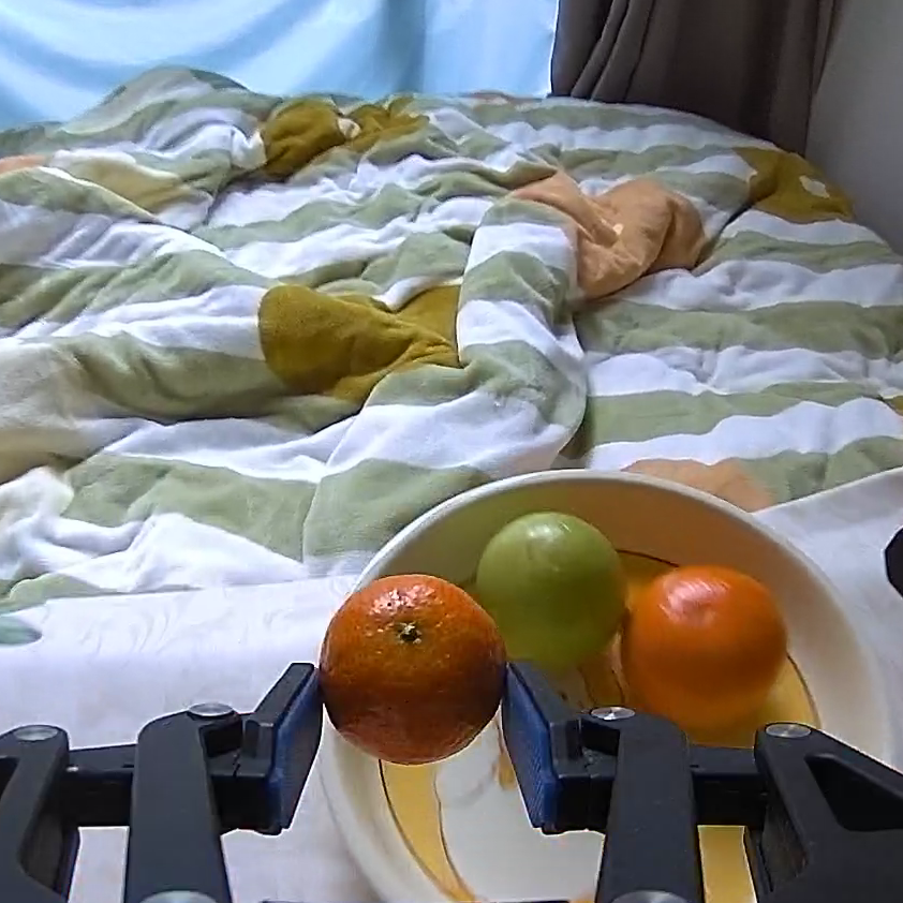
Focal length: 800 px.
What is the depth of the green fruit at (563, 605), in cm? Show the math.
True span ≈ 5.3 cm
Edge pixels: (517, 517), (591, 658)
Span in the image = √((591 - 517)² + (658 - 517)²) = 159 px
Depth = focal length · true span / span in the image = 800 · 5.3 / 159 = 26.7 cm
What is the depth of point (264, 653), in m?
0.284
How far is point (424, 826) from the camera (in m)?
0.235
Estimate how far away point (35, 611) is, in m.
0.302
